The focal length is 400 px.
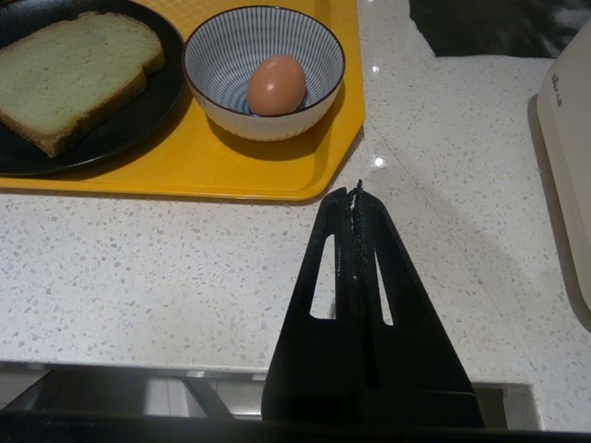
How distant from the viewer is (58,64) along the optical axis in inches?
12.54

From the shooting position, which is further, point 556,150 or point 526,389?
point 556,150

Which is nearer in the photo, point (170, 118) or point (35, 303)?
point (35, 303)

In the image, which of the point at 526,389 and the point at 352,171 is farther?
the point at 352,171

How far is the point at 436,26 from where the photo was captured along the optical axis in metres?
0.40

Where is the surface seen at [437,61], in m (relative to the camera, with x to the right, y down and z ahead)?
(0.138, -0.155, 0.379)

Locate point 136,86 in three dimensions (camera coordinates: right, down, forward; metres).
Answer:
(-0.126, -0.108, 0.321)

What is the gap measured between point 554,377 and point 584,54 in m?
0.22

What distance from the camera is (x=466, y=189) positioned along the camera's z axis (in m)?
0.31

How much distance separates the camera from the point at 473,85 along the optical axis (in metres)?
0.37

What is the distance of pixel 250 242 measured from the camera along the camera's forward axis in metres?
0.28

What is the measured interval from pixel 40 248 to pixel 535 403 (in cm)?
33.8

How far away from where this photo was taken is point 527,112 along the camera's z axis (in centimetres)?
35.2

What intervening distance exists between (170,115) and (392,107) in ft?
0.61

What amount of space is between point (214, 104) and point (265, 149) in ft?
0.22

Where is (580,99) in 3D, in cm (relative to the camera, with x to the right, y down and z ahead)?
(19.9, -8.5, 26.6)

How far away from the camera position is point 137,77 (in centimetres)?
32.0

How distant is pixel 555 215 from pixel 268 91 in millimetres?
242

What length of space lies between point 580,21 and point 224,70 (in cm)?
39.9

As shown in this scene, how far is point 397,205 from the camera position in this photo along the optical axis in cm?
30.0

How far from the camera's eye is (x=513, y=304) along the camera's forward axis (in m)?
0.27
